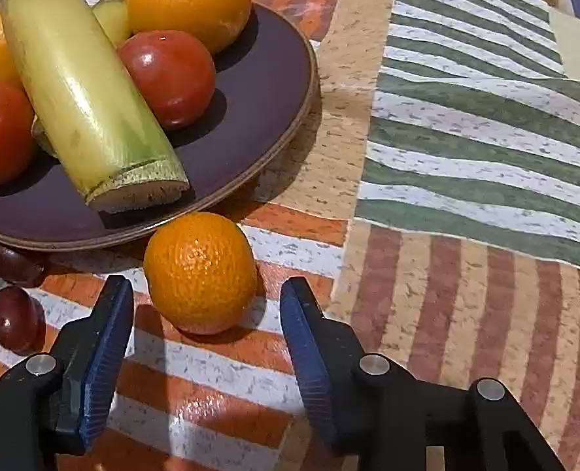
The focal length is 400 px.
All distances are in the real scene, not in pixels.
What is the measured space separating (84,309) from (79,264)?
19mm

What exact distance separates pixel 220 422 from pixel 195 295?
1.65 inches

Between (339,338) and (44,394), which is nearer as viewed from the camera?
(44,394)

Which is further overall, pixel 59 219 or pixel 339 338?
pixel 59 219

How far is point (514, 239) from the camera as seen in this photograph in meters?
0.147

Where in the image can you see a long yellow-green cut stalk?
(84, 91)

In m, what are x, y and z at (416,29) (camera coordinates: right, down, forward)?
(0.080, -0.116, 0.208)

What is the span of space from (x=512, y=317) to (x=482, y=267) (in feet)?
0.073

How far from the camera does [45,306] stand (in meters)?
0.131

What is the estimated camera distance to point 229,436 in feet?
0.365

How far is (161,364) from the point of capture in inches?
4.78

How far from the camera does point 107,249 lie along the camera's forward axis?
0.465 ft

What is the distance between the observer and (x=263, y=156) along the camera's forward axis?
0.139m

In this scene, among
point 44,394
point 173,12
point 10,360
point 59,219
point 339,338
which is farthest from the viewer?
point 173,12

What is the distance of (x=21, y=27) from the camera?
0.112 m

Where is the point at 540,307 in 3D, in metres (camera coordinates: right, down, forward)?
(0.095, 0.029, 0.129)

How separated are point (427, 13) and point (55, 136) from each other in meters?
0.222

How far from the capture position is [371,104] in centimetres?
17.7
